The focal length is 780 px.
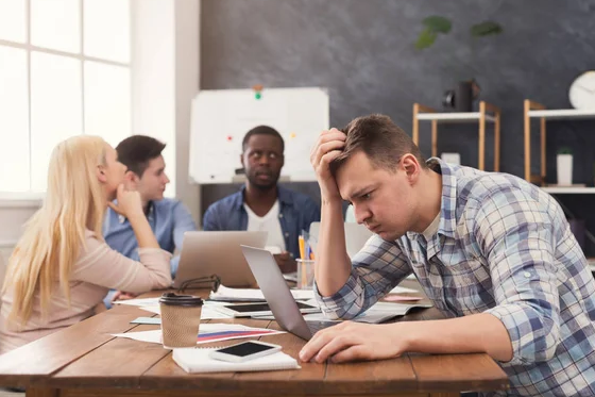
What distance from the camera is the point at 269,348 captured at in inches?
52.9

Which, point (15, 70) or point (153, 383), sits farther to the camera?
point (15, 70)

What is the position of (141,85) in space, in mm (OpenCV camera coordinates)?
(-952, -689, 4763)

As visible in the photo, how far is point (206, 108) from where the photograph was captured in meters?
4.74

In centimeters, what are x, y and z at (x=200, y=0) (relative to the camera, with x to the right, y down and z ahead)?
(-64, -130, 512)

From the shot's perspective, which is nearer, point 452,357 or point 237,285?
point 452,357

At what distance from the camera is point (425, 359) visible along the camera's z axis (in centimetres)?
134

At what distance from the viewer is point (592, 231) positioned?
4.54 meters

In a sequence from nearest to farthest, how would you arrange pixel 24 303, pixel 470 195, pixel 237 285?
pixel 470 195 → pixel 24 303 → pixel 237 285

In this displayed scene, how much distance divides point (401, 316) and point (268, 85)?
335cm

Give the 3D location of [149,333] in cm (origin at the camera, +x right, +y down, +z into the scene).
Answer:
(-31, 28, 163)

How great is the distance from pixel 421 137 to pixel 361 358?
3.63 m

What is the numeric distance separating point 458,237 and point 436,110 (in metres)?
3.25

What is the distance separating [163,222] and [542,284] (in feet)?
8.73

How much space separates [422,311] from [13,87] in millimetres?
2670

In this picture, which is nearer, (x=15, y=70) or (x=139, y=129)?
(x=15, y=70)

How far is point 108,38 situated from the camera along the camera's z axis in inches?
181

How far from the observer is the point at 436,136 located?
4.76m

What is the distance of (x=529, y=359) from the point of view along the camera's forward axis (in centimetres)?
138

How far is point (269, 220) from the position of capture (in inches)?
165

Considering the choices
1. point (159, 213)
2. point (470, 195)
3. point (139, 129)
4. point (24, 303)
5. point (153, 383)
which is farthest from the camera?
point (139, 129)

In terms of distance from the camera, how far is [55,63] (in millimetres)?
4154

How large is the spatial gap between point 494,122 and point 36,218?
9.99ft
